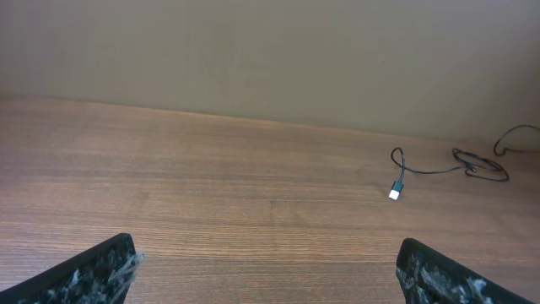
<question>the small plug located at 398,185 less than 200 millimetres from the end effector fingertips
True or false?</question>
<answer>False.</answer>
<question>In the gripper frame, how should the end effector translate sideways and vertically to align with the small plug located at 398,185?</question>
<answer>Right: 212 millimetres and down: 175 millimetres.</answer>
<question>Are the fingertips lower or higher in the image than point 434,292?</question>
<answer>Higher.</answer>
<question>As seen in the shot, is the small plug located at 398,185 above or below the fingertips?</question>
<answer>Above.</answer>
